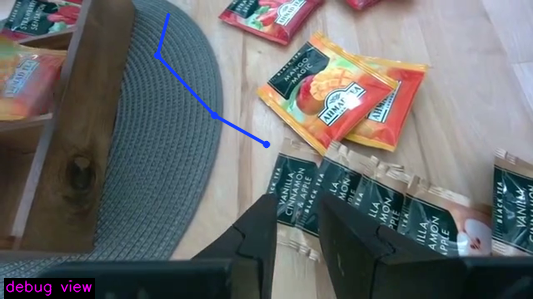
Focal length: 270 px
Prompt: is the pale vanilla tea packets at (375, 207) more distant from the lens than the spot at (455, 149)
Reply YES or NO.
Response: NO.

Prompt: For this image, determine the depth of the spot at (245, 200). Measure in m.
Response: 0.174

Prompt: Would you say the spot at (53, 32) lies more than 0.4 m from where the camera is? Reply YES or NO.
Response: NO.

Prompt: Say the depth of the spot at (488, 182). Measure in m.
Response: 0.150

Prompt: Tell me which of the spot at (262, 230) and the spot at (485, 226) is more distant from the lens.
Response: spot at (485, 226)

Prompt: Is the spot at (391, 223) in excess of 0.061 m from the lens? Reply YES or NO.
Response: YES.

